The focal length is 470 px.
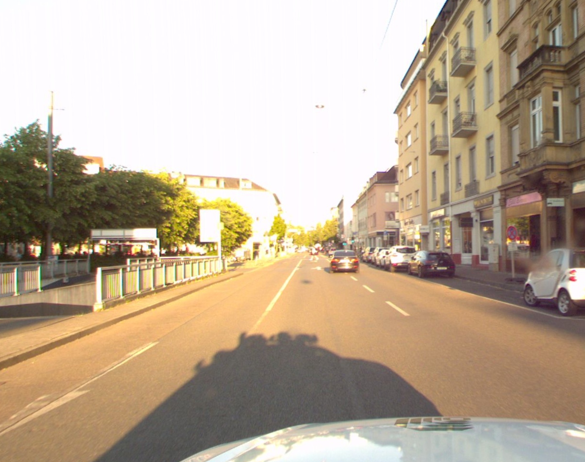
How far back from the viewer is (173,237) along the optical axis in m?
43.3

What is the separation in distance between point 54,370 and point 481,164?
78.3ft

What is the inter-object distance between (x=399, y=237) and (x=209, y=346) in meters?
54.4

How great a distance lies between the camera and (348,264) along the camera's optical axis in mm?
27305

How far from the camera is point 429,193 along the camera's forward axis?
126 ft

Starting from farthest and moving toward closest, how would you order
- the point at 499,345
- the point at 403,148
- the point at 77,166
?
the point at 403,148 > the point at 77,166 > the point at 499,345

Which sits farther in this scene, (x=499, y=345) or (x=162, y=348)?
(x=162, y=348)

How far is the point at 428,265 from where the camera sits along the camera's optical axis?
22.1 meters

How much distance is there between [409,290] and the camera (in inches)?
646

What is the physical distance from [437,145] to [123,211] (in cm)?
2238

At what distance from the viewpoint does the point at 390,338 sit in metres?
7.76

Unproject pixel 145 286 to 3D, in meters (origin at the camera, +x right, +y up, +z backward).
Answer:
(-4.53, -1.85, -17.60)

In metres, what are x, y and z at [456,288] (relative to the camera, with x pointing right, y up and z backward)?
(6.20, -2.15, -16.70)

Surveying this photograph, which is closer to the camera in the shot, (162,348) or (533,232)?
(162,348)

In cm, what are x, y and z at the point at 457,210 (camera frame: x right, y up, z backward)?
(1142, 147, -3045)

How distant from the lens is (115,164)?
3921cm

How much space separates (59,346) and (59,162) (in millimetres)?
25221

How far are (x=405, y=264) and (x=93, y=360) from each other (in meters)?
22.2

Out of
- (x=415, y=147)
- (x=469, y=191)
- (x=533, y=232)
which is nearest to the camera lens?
(x=533, y=232)

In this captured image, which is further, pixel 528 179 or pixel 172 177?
pixel 172 177

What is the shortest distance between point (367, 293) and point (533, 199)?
944 cm

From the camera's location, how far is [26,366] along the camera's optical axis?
8.26 metres

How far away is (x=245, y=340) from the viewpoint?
870 cm
